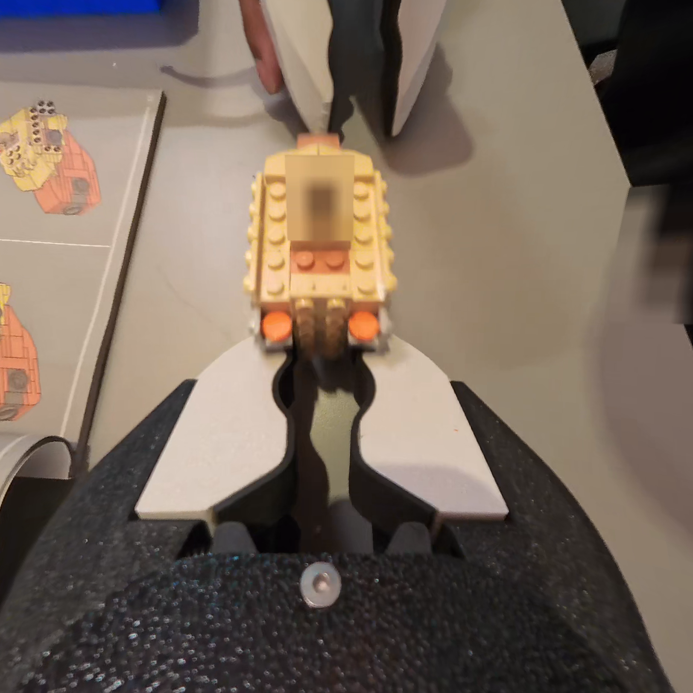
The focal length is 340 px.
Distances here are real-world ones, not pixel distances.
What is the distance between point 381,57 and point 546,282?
0.16 m

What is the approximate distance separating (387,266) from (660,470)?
0.475 feet

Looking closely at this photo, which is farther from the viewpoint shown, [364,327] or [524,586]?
[364,327]

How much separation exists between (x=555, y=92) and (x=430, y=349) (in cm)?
16.9

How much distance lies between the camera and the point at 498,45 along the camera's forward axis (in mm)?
207

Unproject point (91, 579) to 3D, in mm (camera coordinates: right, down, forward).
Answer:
(-39, 36, 50)

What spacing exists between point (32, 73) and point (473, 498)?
29.1cm

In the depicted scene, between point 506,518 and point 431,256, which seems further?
point 431,256

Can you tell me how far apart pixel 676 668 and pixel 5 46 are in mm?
423

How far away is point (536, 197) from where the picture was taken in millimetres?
180

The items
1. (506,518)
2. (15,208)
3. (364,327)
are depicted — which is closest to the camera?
(506,518)

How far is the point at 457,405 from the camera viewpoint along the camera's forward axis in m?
0.09

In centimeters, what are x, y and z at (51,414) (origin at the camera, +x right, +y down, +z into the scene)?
(-11.9, 2.7, 13.1)

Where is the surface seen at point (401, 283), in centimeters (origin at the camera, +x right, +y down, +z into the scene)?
(2.5, -2.9, 16.2)

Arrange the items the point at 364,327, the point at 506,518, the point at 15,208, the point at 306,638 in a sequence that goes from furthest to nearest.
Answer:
the point at 15,208, the point at 364,327, the point at 506,518, the point at 306,638

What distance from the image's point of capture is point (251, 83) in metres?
0.19

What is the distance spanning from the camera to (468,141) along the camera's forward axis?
0.614 ft

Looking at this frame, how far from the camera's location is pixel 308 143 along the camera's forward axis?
0.12m

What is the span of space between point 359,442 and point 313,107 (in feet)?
0.50

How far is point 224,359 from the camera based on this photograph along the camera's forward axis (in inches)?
3.90

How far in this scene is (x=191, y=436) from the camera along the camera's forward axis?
7.4cm

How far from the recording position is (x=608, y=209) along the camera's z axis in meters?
0.18

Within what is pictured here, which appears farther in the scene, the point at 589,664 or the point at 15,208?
the point at 15,208
